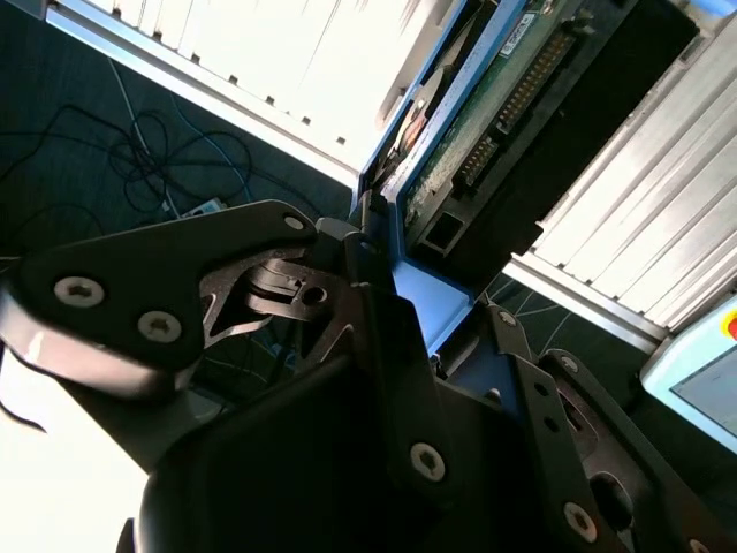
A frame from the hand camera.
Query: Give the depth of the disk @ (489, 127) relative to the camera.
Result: The camera is separated from the disk @ (489, 127) by 4.5 inches.
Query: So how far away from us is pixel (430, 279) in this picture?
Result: The image puts pixel (430, 279) at a depth of 5.0 inches.
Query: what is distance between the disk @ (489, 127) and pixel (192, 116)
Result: Pixel (192, 116) lies at a distance from the disk @ (489, 127) of about 52.8 inches.
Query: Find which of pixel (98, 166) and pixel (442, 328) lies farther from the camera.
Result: Measured from the camera, the farther of pixel (98, 166) and pixel (442, 328) is pixel (98, 166).
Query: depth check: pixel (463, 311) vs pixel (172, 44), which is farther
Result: From the camera's viewpoint, the farther of pixel (463, 311) and pixel (172, 44) is pixel (172, 44).
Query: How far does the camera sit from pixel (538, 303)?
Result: The scene depth at pixel (538, 303) is 59.2 inches.
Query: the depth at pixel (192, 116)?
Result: The estimated depth of pixel (192, 116) from the camera is 50.4 inches.
